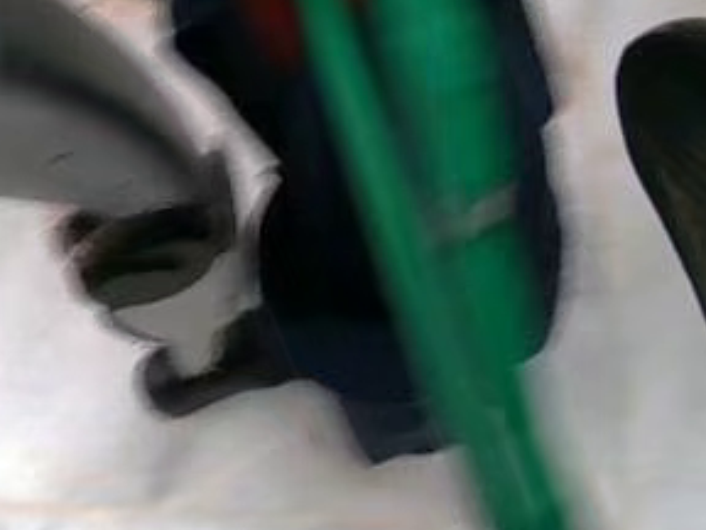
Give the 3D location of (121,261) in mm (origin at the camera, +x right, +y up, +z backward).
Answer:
(-104, 2, -442)

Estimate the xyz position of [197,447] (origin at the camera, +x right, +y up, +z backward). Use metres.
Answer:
(-0.129, -0.149, -0.826)

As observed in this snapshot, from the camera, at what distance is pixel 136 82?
13.94 inches

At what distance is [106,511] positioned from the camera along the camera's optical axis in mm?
827

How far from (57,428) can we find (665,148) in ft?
2.75

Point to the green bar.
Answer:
(430, 150)

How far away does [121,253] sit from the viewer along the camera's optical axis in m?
0.44

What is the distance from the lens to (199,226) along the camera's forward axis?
0.44 m

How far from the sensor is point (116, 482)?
835 millimetres

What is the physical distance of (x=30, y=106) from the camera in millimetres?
307

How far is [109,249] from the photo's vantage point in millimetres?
438

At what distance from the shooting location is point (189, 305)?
0.49m
